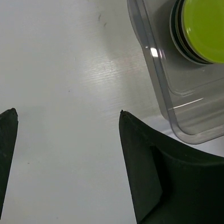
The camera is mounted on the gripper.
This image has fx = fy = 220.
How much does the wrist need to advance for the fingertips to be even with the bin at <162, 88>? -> 19 cm
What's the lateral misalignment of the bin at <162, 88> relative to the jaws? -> 17 cm to the right
